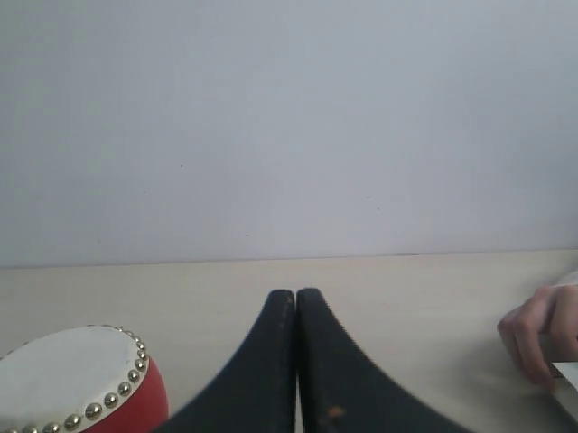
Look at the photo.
please estimate depth for the drum located at x=86, y=383
(in centimetres) Leave out the unit. -> 29.2
Point x=73, y=204 is further than point x=176, y=377 by how much (centimetres)? Leave out the unit. -> 21.5
So how far away from us is point x=352, y=290 in this picture (centimetres)? Leave out the unit. -> 60.6
Let me check the distance from the drum located at x=86, y=383 to point x=73, y=204. (in centimetres) Leave out the unit. -> 44.2
depth of point x=160, y=46
(in centimetres) Leave out the unit. -> 57.6
Need the closer of point x=455, y=238 and point x=429, y=326 to the camera. -> point x=429, y=326
Give the 3D distance separating point x=176, y=377 and point x=352, y=290. (in centimetres) Leave out the unit. -> 25.7
